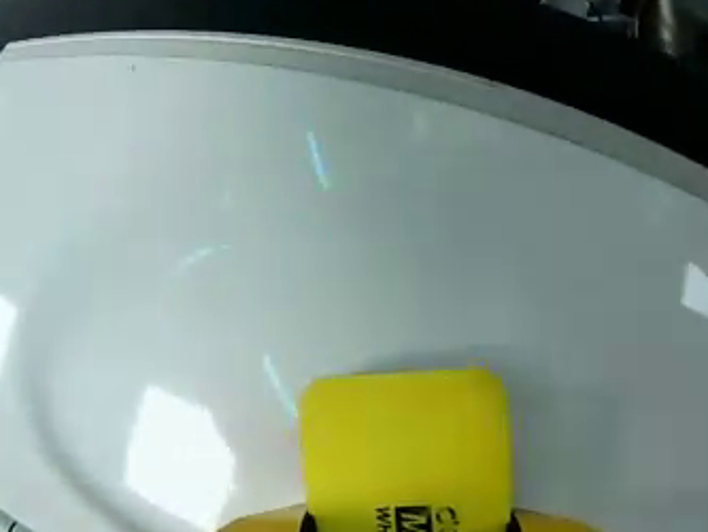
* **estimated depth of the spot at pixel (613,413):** 4.5 inches
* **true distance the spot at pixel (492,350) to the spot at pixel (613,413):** 1.7 inches
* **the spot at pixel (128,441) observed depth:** 5.1 inches
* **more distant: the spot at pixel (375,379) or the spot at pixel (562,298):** The spot at pixel (562,298)
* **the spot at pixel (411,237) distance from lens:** 5.4 inches
